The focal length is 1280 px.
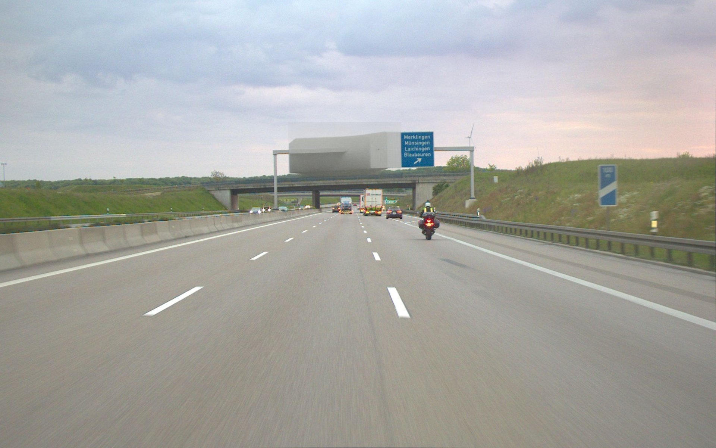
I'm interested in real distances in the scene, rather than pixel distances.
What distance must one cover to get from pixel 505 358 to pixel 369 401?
3092 mm

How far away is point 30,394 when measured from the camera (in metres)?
10.1

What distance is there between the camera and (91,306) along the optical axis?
18626mm

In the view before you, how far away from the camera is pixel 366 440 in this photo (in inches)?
326

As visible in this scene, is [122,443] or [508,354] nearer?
[122,443]

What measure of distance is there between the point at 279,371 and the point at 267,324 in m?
4.45

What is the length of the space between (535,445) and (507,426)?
2.14 ft

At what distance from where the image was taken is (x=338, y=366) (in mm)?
11877

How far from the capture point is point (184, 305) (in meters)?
18.7

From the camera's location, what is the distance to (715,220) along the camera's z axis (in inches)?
1746

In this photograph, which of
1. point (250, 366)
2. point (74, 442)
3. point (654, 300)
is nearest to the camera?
point (74, 442)

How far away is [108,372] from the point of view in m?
11.4

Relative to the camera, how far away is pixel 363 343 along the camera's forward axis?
45.7ft

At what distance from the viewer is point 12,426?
8623 millimetres

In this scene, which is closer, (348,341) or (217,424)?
(217,424)

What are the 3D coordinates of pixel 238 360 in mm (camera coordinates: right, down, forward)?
(-1131, 1353, 12387)

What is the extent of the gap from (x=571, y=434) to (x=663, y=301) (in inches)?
474

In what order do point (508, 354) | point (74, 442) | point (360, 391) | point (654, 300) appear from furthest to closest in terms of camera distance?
point (654, 300) > point (508, 354) > point (360, 391) > point (74, 442)

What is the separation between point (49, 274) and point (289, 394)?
55.4ft

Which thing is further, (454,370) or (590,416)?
(454,370)

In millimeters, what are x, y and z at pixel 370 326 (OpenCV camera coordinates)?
(181, 1329, 16022)

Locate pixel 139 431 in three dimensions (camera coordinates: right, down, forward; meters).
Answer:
(-1.43, 1.39, 8.47)

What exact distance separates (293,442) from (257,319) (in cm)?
857
